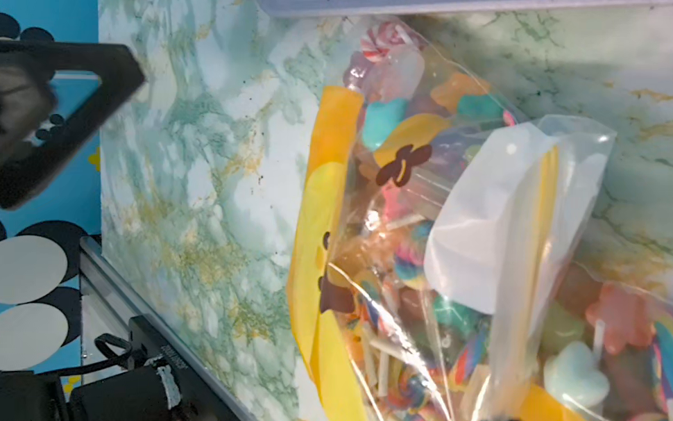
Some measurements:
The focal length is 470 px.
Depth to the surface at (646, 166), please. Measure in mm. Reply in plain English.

Depth: 126 mm.

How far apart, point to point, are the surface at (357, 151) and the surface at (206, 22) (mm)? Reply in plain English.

It's about 238 mm.

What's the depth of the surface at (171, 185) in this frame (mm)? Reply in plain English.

Approximately 457 mm.

